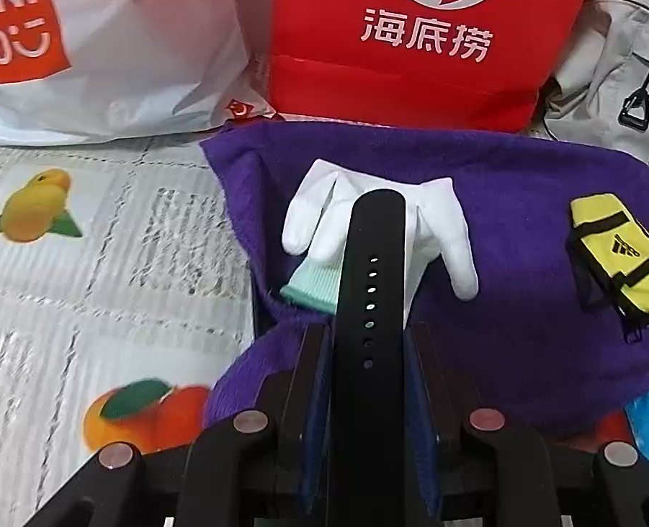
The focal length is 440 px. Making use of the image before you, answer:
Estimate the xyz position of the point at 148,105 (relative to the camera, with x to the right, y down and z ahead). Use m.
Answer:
(-0.121, -0.103, 0.267)

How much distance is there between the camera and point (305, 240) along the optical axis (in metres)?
0.242

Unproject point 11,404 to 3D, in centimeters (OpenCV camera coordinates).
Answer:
(-17.0, 8.0, 18.7)

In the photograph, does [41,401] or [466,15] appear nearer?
[41,401]

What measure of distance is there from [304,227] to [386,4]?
0.166m

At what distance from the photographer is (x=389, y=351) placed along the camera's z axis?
0.118 metres

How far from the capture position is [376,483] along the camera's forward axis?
99 mm

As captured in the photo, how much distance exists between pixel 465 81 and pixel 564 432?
25.8 centimetres

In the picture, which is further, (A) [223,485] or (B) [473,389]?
(B) [473,389]

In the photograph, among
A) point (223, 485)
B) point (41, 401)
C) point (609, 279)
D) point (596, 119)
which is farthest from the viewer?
point (596, 119)

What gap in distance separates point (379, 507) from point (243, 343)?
0.147 metres

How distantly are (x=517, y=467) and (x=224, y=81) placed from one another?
1.017 feet

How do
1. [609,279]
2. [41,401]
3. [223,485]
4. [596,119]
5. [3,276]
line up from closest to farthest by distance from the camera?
[223,485]
[41,401]
[3,276]
[609,279]
[596,119]

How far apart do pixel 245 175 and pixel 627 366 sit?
275 millimetres

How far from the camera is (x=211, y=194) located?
0.287 metres

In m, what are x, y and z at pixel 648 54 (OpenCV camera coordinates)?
(0.279, -0.177, 0.275)

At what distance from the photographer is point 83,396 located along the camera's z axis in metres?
0.200

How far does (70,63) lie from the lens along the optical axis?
8.27 inches

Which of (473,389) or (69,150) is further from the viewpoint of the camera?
(69,150)

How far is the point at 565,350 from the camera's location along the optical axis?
0.244 meters

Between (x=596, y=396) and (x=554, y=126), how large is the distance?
11.30 inches

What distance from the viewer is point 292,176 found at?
27.7 centimetres

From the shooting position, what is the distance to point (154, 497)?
7.1 cm
